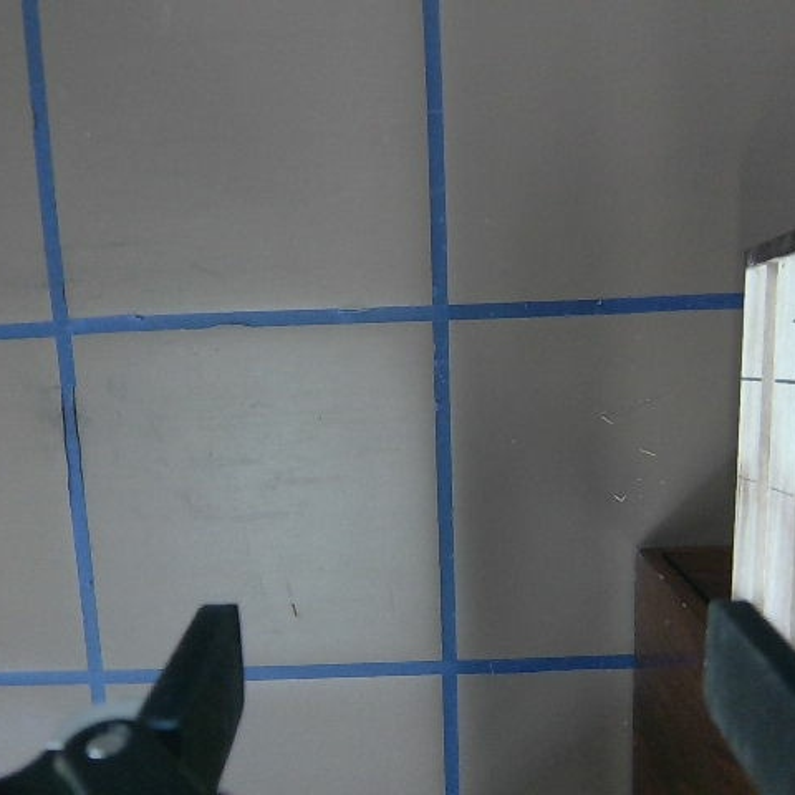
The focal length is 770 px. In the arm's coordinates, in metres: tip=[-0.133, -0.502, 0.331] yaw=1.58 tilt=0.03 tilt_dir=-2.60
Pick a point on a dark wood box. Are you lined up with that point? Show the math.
Dark wood box: pixel (688, 664)
Spot straight below the gripper: (438, 448)
Error right in the image ≈ 0.131 m
Error up in the image ≈ -0.105 m
Image right, in the arm's axes = (cos(yaw), sin(yaw)) = (cos(1.58), sin(1.58)) = (-0.009, 1.000)
Image up, in the arm's axes = (-sin(yaw), cos(yaw)) = (-1.000, -0.009)
Move = error right · image right + error up · image up = 0.131 · (-0.009, 1.000) + (-0.105) · (-1.000, -0.009) = (0.104, 0.132) m
New position = tip + move = (-0.133, -0.502) + (0.104, 0.132) = (-0.029, -0.370) m
Length of the move = √(0.104² + 0.132²) = 0.168 m
Lined up (within 0.02 m)? 0.168 ≥ 0.02, so no
